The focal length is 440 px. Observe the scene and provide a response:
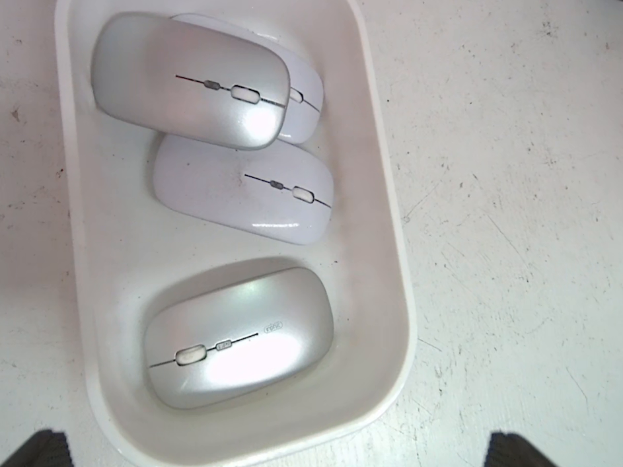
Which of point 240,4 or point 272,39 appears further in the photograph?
point 272,39

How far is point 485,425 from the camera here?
1.059 ft

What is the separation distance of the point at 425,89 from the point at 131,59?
21.4 cm

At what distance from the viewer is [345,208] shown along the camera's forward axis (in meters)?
0.290

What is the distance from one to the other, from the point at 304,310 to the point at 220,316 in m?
0.049

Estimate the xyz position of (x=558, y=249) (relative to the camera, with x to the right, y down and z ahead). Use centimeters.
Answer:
(19.7, 1.1, 36.5)

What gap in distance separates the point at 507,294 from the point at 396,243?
14.8 centimetres

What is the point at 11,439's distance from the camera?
228 mm

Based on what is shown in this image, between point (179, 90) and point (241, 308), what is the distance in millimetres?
116

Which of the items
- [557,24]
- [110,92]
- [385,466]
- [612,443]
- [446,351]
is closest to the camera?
[110,92]

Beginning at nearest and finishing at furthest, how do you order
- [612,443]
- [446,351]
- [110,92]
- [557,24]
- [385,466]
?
[110,92]
[385,466]
[446,351]
[612,443]
[557,24]

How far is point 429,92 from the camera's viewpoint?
1.117 ft

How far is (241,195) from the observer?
0.833ft

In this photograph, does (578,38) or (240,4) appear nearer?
(240,4)

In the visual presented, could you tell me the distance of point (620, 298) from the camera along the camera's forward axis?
380 millimetres

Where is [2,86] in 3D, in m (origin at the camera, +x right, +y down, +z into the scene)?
(-0.178, -0.079, 0.243)

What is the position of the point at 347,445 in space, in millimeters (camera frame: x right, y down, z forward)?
(22, 124, 288)

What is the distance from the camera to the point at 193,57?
9.09 inches

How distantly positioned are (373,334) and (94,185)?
7.06 inches

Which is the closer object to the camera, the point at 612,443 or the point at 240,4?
the point at 240,4

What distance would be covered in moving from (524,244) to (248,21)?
0.258 meters

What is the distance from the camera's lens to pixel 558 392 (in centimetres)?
34.8

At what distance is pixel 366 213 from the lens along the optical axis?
0.265m
